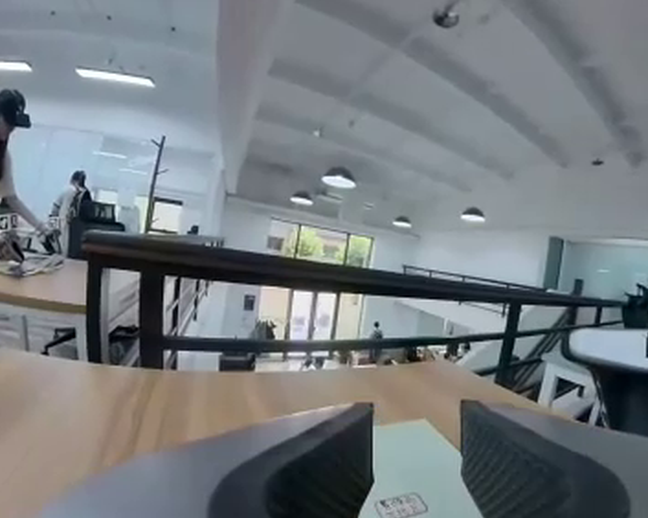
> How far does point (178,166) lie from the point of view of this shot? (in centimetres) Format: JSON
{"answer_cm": 564}
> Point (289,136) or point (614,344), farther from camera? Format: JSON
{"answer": "point (289,136)"}
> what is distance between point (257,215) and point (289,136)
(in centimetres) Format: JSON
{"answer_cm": 229}
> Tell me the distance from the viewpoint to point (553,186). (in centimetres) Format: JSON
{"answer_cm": 449}
